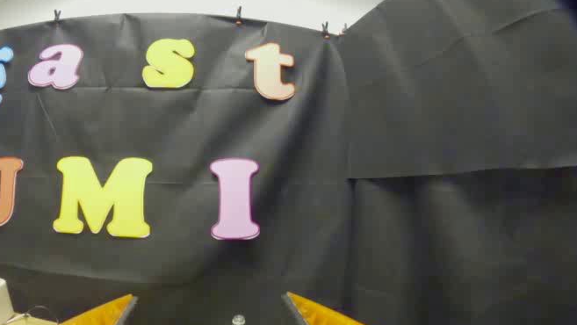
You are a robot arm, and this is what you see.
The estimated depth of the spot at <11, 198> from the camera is 60.5 cm.
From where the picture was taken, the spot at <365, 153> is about 100.8 cm away.
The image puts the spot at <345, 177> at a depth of 107.7 cm.
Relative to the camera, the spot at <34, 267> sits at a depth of 59.6 cm.
